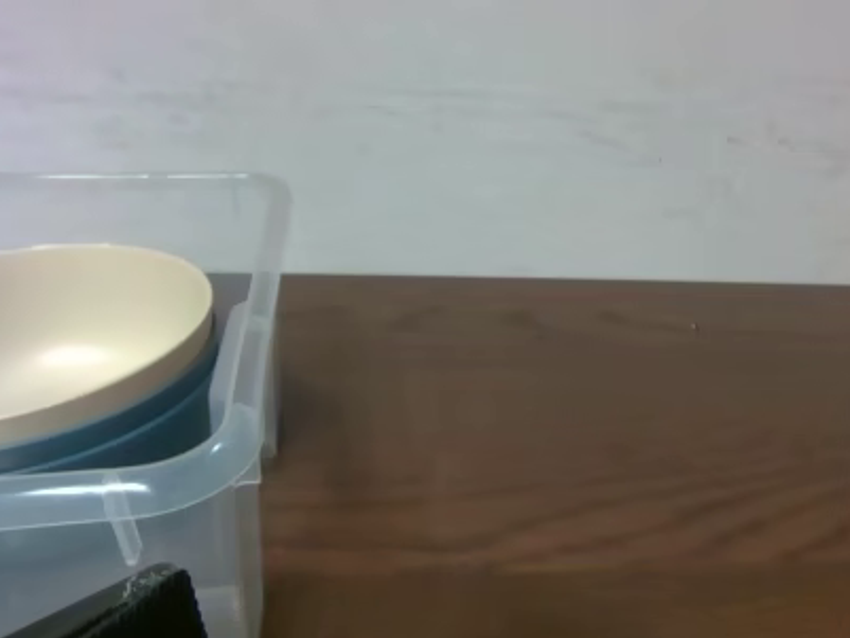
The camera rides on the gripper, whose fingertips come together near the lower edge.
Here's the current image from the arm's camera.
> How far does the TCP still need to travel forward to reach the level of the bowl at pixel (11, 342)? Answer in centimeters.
Approx. 25.1 centimetres.
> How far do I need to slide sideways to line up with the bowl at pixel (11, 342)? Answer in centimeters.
Something like 26.0 centimetres left.
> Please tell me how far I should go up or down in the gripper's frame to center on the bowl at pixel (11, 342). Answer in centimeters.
Go 5.7 centimetres down.
